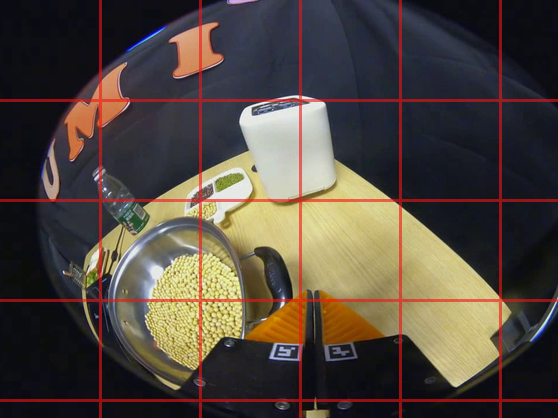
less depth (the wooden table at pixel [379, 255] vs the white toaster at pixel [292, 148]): The wooden table
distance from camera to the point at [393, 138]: 483 millimeters
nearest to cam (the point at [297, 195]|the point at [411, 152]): The point at [297, 195]
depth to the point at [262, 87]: 476 millimeters
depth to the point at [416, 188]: 504 millimeters
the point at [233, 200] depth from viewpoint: 322 millimeters
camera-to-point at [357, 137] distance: 632 millimeters
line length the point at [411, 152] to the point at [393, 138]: 81 millimeters
